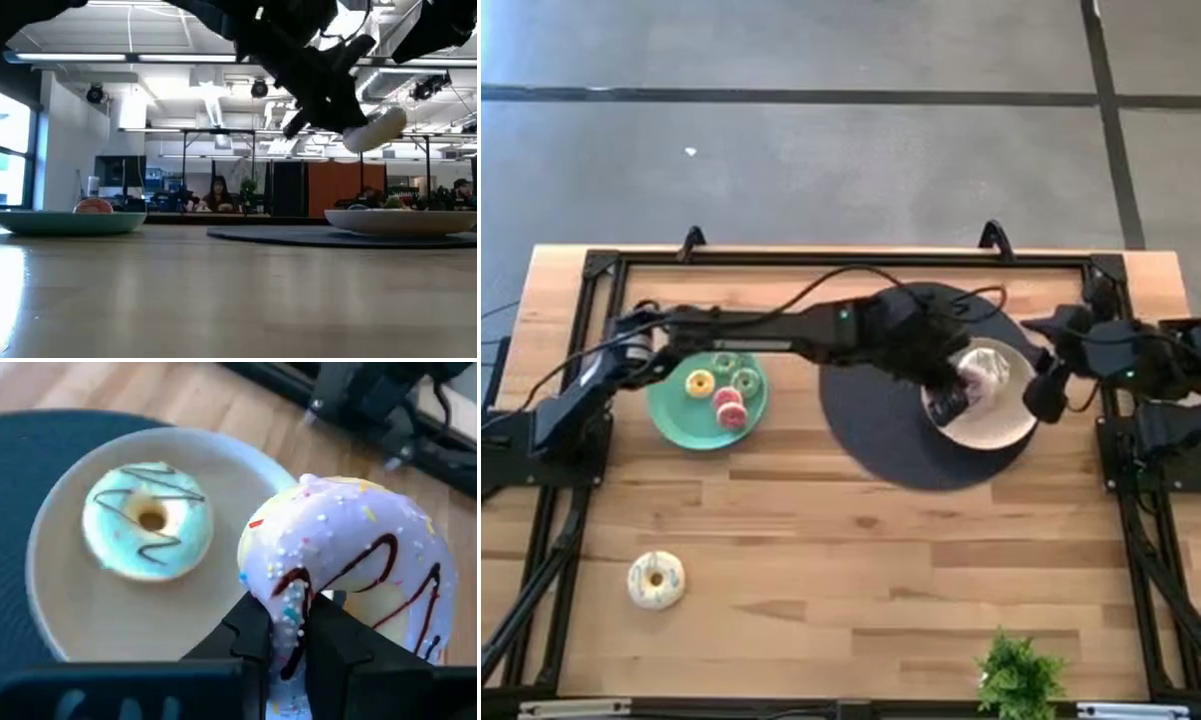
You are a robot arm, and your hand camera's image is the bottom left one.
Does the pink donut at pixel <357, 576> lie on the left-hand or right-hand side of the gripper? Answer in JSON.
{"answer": "right"}
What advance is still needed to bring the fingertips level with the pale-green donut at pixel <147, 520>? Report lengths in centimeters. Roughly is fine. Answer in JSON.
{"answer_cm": 11}
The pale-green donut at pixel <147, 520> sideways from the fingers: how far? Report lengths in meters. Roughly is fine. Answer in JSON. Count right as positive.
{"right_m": -0.09}
